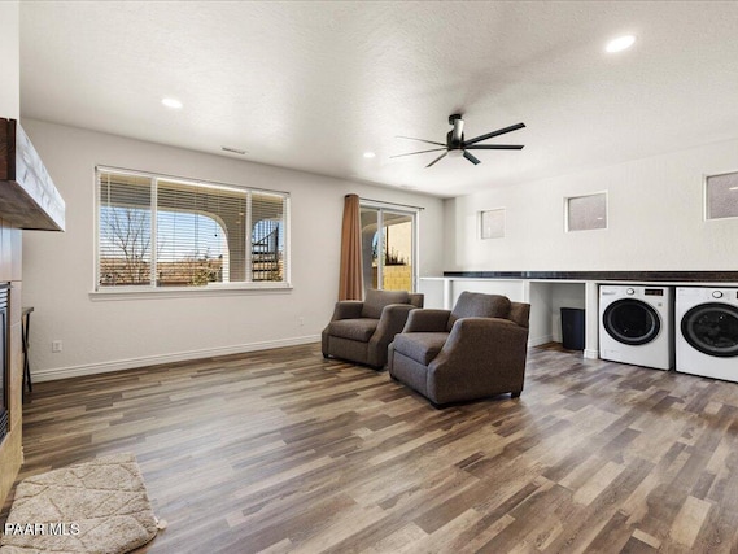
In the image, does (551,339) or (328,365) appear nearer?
(328,365)

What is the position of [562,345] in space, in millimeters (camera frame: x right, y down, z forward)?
(2791, 992, 5114)

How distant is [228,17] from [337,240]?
3.61 meters

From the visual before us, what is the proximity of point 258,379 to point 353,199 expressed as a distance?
317 centimetres

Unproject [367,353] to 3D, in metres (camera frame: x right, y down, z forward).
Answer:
(-0.02, 0.83, 3.80)

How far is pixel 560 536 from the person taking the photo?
1427mm

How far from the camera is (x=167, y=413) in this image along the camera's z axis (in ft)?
8.64

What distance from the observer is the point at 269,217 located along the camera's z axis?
4.90 m

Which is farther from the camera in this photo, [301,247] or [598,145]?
[301,247]

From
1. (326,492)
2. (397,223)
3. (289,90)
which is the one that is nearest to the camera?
(326,492)

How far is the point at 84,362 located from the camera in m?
3.60

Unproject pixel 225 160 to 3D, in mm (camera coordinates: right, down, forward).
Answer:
(-1839, -1490, 4470)

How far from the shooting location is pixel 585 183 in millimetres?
5124

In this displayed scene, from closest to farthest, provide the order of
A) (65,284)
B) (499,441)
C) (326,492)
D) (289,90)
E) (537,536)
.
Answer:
(537,536) < (326,492) < (499,441) < (289,90) < (65,284)

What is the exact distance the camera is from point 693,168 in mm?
4170

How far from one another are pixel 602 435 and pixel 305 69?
3.24 meters

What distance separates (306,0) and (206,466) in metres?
2.60

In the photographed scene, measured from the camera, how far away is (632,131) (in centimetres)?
368

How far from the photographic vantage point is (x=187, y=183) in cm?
426

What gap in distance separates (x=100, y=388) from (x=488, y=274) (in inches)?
220

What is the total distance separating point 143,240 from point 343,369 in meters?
2.68

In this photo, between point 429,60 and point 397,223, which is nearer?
point 429,60

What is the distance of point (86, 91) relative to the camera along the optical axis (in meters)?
2.80
